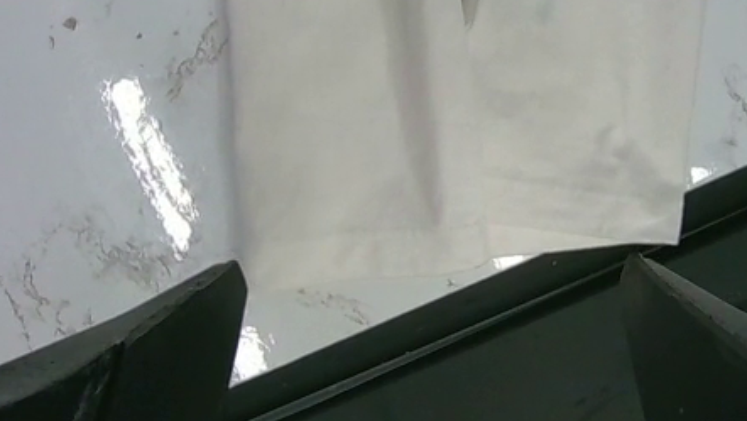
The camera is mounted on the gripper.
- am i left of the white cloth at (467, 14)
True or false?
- True.
